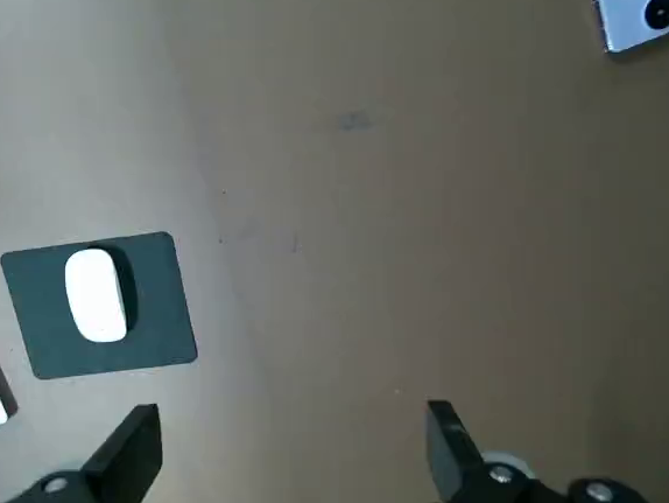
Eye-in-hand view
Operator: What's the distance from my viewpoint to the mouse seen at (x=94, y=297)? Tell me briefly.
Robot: Approximately 50.9 centimetres.
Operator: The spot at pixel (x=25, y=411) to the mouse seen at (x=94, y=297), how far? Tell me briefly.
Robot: Best guess: 19.9 centimetres.
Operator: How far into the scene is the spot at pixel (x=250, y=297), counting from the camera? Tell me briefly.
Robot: Looks like 53.2 centimetres.
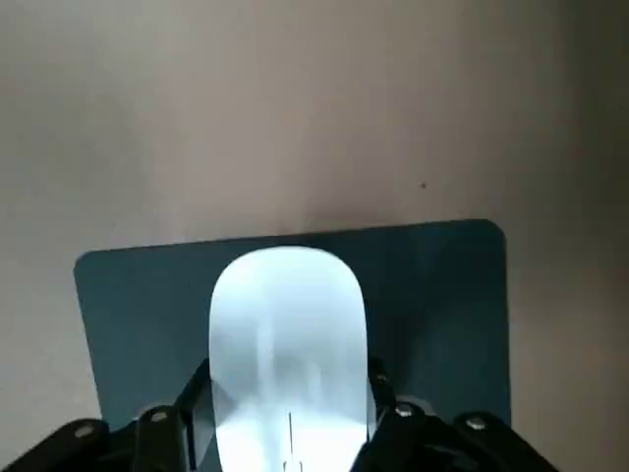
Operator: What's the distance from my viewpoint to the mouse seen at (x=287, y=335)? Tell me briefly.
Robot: Approximately 14.4 centimetres.
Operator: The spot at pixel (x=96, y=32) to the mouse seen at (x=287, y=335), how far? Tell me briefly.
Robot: Best guess: 16.5 centimetres.
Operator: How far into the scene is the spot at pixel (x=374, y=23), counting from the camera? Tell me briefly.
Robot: Looks like 16.4 centimetres.
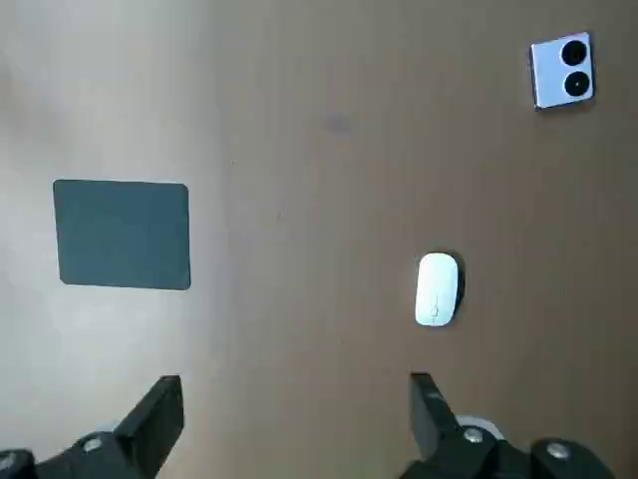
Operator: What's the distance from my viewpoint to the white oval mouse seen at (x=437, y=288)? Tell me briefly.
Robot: Approximately 57.0 centimetres.
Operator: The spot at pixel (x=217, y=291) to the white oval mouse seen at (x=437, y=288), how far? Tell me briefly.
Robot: Best guess: 33.3 centimetres.
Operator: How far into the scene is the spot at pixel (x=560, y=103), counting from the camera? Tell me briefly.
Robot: Looks like 52.8 centimetres.
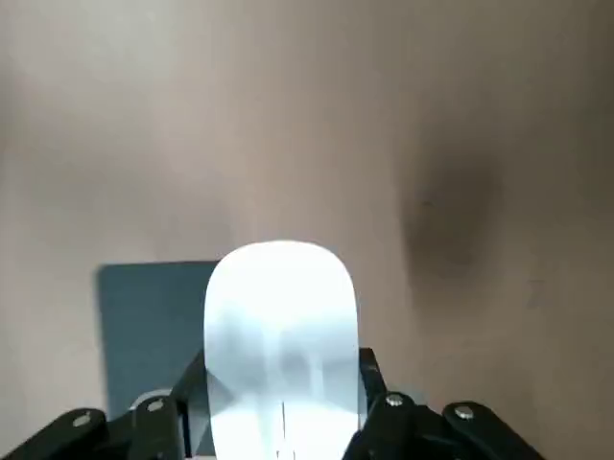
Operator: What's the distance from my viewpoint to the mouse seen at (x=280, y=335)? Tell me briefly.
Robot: Approximately 14.3 centimetres.
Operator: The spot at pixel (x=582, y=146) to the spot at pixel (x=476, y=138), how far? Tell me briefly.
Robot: Best guess: 6.8 centimetres.
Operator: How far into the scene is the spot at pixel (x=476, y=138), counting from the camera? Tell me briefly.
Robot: Looks like 25.7 centimetres.
